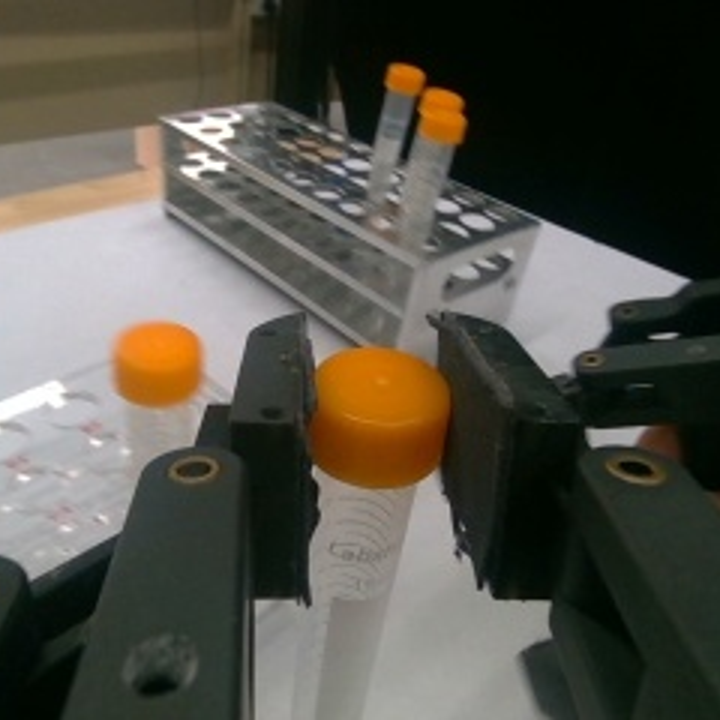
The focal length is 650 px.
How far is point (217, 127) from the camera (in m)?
0.444
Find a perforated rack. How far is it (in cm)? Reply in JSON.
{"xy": [265, 172], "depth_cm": 38.7}
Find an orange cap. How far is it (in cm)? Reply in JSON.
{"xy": [379, 424], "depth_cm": 9.8}
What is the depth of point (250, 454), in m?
0.079
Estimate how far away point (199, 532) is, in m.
0.061
